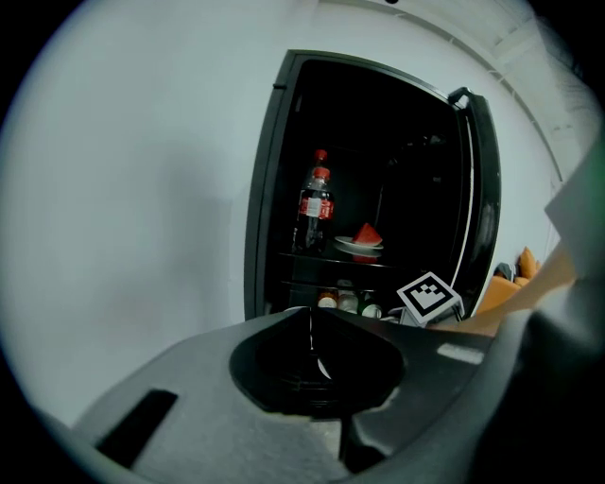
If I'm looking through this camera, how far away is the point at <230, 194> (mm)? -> Around 521 millimeters
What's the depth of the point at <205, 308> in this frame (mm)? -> Around 443 millimeters
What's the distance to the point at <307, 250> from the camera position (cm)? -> Around 26.1 centimeters
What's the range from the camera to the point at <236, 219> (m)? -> Around 0.558 meters
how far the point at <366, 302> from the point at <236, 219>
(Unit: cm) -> Around 56.3 centimeters
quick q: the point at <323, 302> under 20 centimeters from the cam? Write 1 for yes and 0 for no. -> 0
